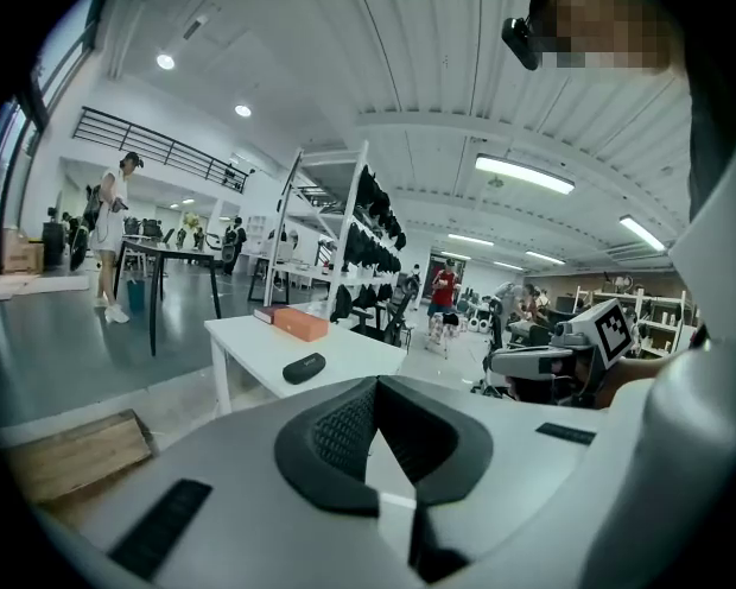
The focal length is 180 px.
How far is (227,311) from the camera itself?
2006 millimetres

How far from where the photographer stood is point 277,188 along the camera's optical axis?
535.1 centimetres

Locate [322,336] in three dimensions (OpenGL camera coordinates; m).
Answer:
(-0.232, -0.214, -0.881)

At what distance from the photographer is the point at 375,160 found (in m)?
2.489

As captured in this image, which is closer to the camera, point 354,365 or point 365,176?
point 354,365

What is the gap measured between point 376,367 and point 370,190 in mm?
1128

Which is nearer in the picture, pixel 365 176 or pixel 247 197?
pixel 365 176

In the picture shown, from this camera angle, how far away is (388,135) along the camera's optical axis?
1915 millimetres

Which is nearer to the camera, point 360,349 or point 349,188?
point 360,349

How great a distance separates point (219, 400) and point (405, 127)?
2833 mm

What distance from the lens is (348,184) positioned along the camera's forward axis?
151.4cm

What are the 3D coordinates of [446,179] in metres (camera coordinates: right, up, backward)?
(1.373, 2.006, -2.645)

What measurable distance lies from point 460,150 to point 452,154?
0.527ft

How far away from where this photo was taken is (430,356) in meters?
2.850

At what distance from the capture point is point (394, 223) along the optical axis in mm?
2014

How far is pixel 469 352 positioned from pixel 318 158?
3.993 m

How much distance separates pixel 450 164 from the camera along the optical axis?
7.190 feet

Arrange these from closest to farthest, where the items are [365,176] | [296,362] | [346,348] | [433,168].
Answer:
[296,362]
[346,348]
[365,176]
[433,168]

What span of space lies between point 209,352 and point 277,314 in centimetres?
94.4

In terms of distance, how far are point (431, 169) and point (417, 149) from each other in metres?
0.537

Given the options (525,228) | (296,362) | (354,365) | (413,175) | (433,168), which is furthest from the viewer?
(525,228)

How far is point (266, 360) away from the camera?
22.03 inches

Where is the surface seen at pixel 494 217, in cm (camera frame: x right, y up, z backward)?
(288.9, 175.3, -338.4)
